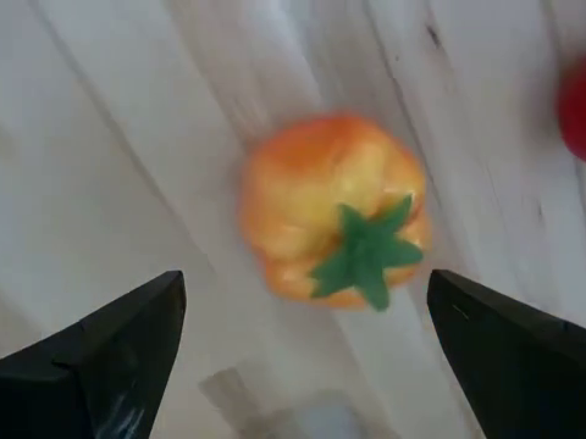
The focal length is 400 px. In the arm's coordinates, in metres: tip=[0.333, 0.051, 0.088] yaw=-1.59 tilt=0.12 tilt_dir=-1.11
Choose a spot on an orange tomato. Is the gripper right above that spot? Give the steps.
Orange tomato: at (335, 218)
Going straight down, the gripper lands at: (289, 247)
Gap right in the image ≈ 0.015 m
Gap up in the image ≈ 0.011 m
Image right, in the arm's axes = (cos(yaw), sin(yaw)) = (cos(-1.59), sin(-1.59)) = (-0.019, -1.000)
Image up, in the arm's axes = (-sin(yaw), cos(yaw)) = (1.000, -0.019)
Move = gap right × image right + gap up × image up = 0.015 × (-0.019, -1.000) + 0.011 × (1.000, -0.019) = (0.011, -0.015) m
Target = tip + move = (0.333, 0.051) + (0.011, -0.015) = (0.344, 0.036) m
Distance to move = √(0.011² + (-0.015)²) = 0.019 m
Lined up (within 0.02 m)? 0.019 < 0.02, so yes
